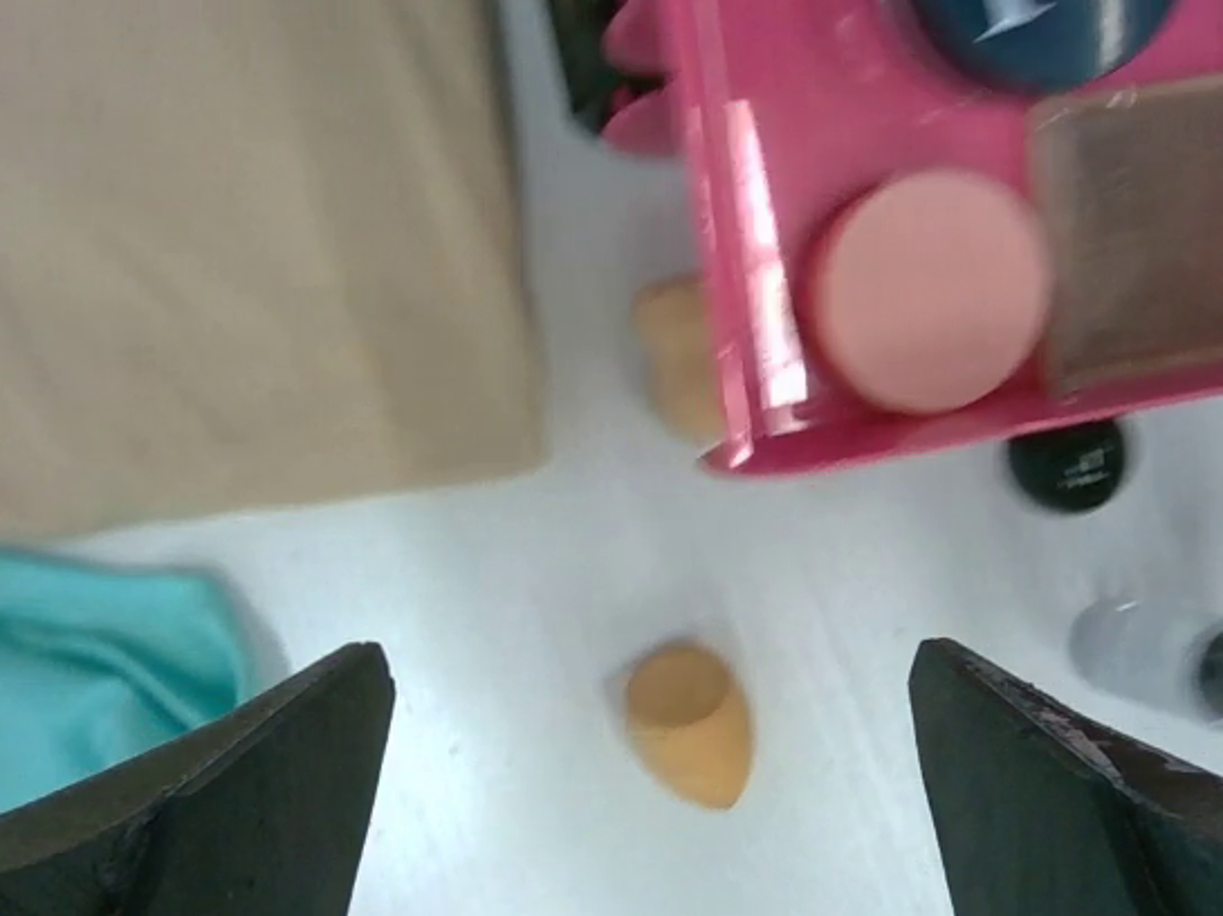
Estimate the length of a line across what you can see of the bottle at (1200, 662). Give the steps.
Physical size ≈ 3.1 cm
Edges: (1189, 714), (1212, 613)
Apparent size = √((1212 − 1189)² + (714 − 613)²) = 104 px
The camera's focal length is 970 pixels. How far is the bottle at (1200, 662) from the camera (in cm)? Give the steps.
Distance from the camera = focal length × physical size ÷ apparent size = 970 × 3.1 ÷ 104 = 28.9 cm
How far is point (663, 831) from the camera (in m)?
0.344
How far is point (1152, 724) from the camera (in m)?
0.360
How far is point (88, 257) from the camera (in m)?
0.304
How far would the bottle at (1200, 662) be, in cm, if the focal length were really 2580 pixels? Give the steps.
Distance from the camera = focal length × physical size ÷ apparent size = 2580 × 3.1 ÷ 104 = 76.9 cm
